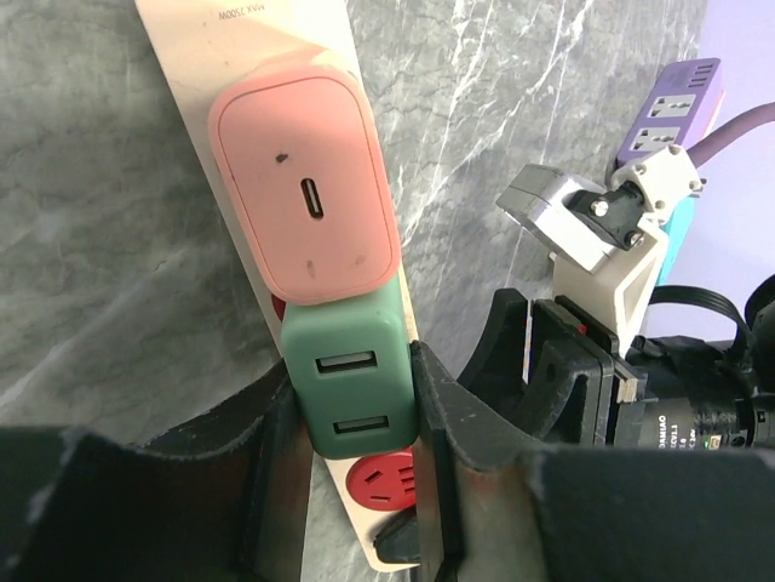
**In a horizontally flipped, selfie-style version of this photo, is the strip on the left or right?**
right

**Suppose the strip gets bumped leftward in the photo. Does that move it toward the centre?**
no

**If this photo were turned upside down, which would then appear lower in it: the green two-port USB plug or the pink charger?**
the pink charger

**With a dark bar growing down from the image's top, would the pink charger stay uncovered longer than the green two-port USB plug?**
no

